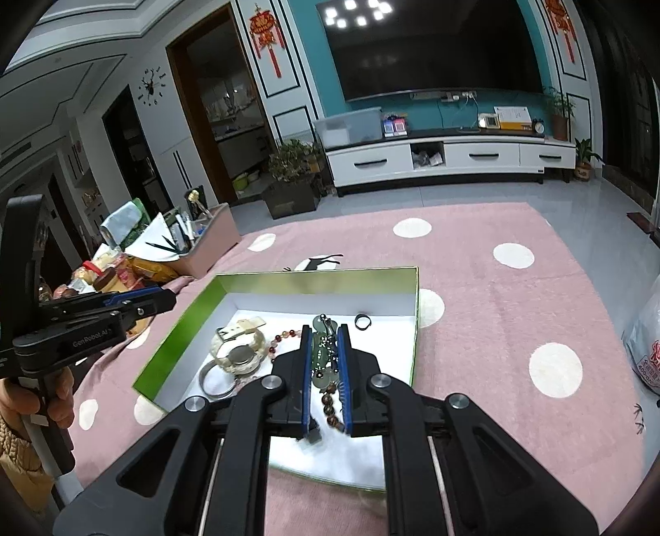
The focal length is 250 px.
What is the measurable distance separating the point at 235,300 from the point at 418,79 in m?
1.95

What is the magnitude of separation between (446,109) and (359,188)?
969mm

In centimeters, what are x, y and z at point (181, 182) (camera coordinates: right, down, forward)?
(-170.8, -101.3, 252.4)

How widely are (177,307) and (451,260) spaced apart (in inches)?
19.75

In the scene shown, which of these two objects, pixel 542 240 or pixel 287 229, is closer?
pixel 542 240

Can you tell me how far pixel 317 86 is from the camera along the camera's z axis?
165.6 cm

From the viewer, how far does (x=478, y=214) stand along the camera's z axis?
426 millimetres

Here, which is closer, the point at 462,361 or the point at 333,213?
the point at 462,361

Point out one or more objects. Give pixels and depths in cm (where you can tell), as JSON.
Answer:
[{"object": "green box", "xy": [177, 330], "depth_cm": 27.4}, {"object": "dark ring", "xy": [361, 321]}, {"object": "cream watch", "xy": [239, 350], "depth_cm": 28.7}, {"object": "green jade bead bracelet", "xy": [321, 350]}]

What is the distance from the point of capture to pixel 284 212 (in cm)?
187.8

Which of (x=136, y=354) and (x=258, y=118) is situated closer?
(x=136, y=354)

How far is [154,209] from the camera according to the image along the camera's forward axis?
3.29 meters

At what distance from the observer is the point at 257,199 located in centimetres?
257.3

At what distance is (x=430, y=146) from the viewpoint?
157.5 cm

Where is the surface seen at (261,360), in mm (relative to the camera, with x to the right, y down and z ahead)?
(-80, 113, 291)

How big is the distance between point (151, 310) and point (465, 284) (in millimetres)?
352

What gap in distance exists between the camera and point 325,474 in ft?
0.54

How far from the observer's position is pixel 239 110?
339.7 centimetres
